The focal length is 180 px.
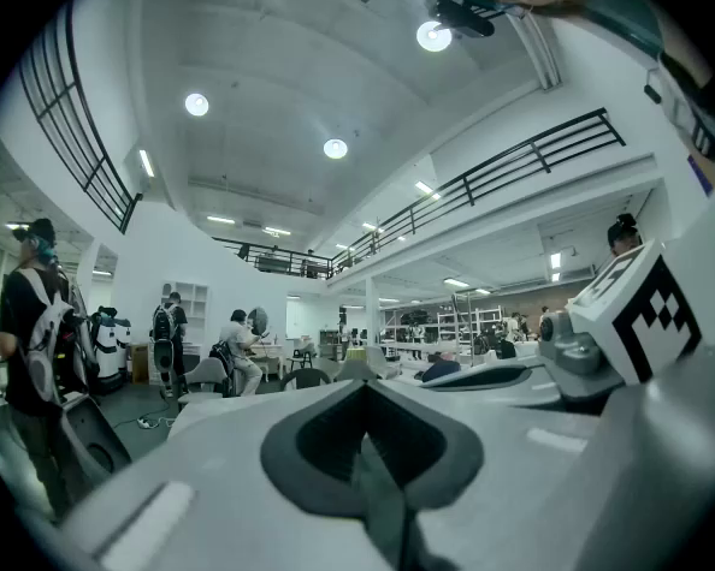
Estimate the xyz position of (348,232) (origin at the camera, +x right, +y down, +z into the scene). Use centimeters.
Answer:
(-37.9, -220.9, 743.8)

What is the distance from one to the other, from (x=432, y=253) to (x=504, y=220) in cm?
121.5

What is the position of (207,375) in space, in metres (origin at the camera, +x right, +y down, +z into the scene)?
(-1.533, 0.903, 1.438)

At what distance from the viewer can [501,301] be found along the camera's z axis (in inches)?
209.52

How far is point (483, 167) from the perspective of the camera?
228.1cm

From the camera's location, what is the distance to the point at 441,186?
9.439ft

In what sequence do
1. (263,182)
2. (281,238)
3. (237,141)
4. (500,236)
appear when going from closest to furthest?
(500,236) < (237,141) < (263,182) < (281,238)

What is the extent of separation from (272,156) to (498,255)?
6.111 m

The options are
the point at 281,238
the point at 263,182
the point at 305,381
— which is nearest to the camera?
the point at 305,381

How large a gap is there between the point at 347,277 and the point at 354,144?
347.8cm

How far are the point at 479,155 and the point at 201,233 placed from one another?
217.33 inches

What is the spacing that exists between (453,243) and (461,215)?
44.2 cm

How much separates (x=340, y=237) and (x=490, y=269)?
5865mm

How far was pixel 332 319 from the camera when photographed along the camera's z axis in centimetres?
646.7

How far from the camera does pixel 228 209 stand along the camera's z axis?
617.0cm

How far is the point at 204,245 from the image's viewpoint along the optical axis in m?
3.057

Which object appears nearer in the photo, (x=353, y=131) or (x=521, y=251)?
(x=521, y=251)

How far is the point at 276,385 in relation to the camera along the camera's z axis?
295.9cm

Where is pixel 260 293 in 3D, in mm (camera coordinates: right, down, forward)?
(-2077, 171, 3661)

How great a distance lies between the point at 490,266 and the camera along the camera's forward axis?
3658 mm

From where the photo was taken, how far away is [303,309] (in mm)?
6130

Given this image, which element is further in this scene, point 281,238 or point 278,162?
point 281,238

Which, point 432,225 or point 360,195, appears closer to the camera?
point 432,225
